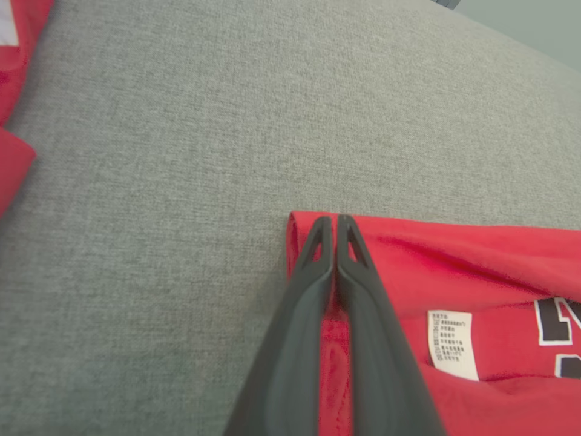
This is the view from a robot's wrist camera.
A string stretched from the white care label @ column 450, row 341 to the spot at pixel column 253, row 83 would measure 0.165 meters.
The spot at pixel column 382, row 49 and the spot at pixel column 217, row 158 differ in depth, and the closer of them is the spot at pixel column 217, row 158.
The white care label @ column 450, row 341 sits 0.136 meters from the camera.
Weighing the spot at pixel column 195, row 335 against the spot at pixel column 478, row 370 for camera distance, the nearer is the spot at pixel column 195, row 335.
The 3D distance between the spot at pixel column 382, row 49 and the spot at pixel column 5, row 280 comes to 0.235 meters.
